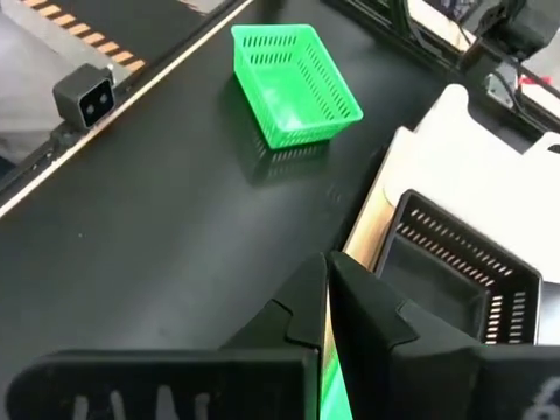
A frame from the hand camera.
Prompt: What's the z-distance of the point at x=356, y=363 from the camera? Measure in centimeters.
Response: 8.0cm.

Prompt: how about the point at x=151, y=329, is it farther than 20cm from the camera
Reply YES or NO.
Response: YES.

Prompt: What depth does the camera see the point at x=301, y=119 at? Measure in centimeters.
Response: 49.3cm.

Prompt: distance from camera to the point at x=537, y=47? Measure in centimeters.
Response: 52.2cm.

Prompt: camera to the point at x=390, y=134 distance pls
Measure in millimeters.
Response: 530mm.

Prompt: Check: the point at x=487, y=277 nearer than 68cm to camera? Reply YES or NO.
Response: YES.

